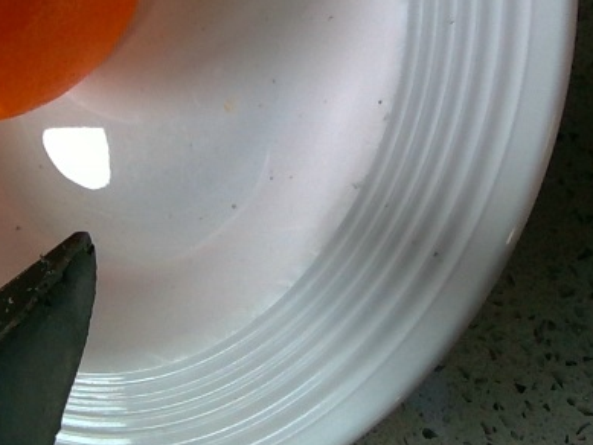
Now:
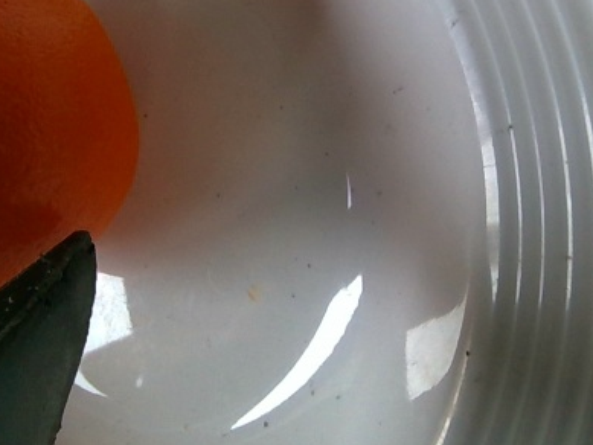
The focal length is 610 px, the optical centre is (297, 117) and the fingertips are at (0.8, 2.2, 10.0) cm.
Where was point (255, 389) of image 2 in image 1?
[227, 180]
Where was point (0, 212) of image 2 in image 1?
out of view
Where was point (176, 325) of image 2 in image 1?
[165, 135]
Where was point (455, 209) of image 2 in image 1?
[383, 17]
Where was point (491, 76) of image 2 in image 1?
out of view
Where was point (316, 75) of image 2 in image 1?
out of view
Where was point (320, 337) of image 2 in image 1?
[279, 135]
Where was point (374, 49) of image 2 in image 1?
out of view
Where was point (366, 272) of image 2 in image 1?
[317, 80]
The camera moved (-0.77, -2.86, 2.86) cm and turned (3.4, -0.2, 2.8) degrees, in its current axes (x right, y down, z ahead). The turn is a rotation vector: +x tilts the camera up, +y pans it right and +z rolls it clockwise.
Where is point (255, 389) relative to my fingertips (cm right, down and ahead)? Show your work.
In image 1: (227, 180)
Lens distortion: small
Without the rotation = (227, 180) rotated by (-3.4, 0.2, -2.8) degrees = (233, 220)
Parallax in y = 220 - 389 = -169 px
Pixels from centre = 220 - 117 = 103 px
Depth = (focal length × move down - pixels from centre × move ahead) / parallax = (610 × (-2.86) - 103 × 2.86) / (-169) = (-1744.6 - 294.58) / (-169) = -2039.18 / (-169) = 12.1 cm
Right of the camera = (x - centre x) × depth / focal length = (255 - 297) × 12.1 / 610 = -0.8 cm
Down from the camera = (y - centre y) × depth / focal length = (389 - 117) × 12.1 / 610 = 5.4 cm
Offset = (right, down, depth) - fingertips = (-0.8, 5.4, 12.1) - (0.8, 2.2, 10.0) = (-1.6, 3.2, 2.1) cm
If I closed now, would that point be between the fingertips? no
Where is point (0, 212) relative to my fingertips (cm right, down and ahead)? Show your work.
In image 1: out of view, so can't triangulate
Depth ≈ 9.5 cm
Right of the camera = (x - centre x) × depth / focal length = (0 - 297) × 9.5 / 610 = -4.6 cm
Down from the camera = (y - centre y) × depth / focal length = (212 - 117) × 9.5 / 610 = 1.5 cm
Offset = (right, down, depth) - fingertips = (-4.6, 1.5, 9.5) - (0.8, 2.2, 10.0) = (-5.4, -0.7, -0.5) cm
If I closed now, would that point be between the fingertips? no
